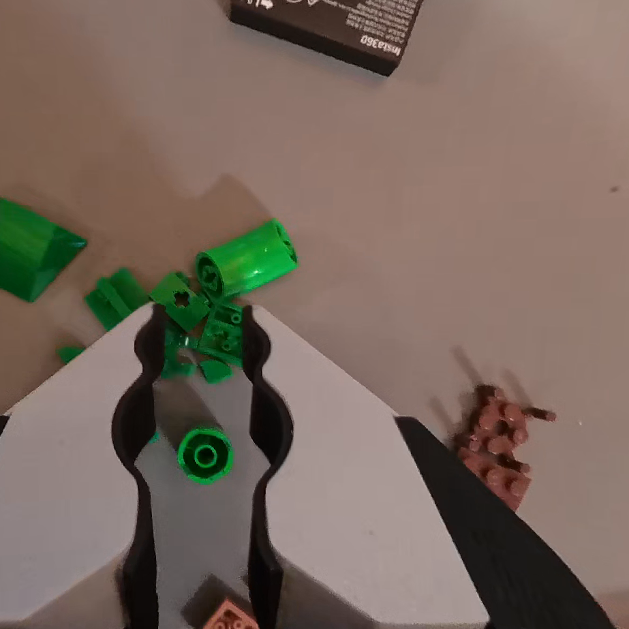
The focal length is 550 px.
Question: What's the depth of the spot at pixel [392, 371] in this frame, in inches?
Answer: 6.9

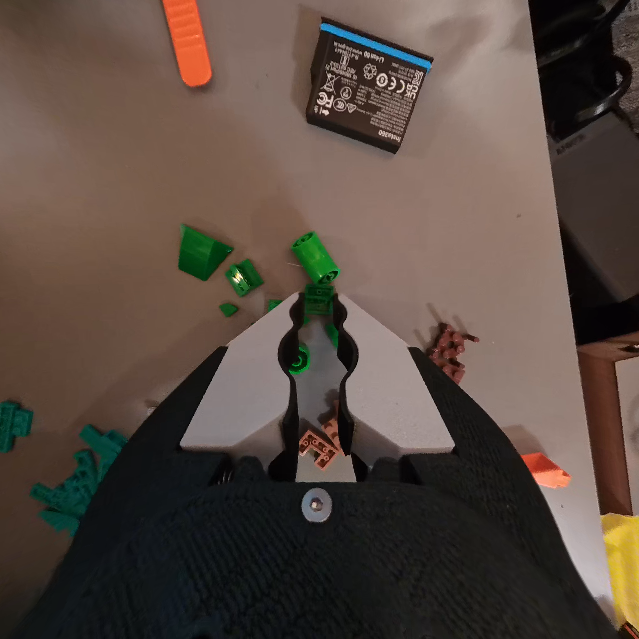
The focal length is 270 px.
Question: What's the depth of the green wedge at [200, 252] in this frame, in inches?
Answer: 5.7

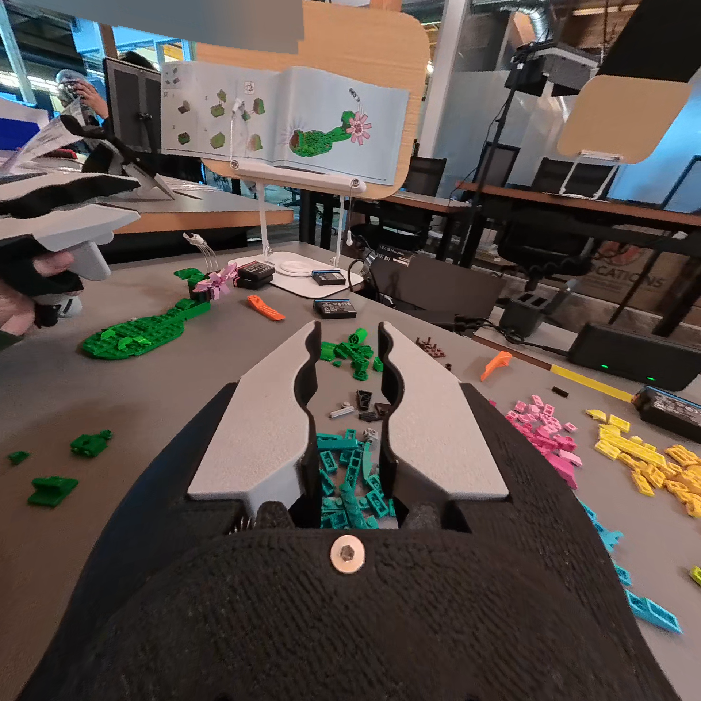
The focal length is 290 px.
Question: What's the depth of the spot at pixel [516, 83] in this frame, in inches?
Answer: 47.2

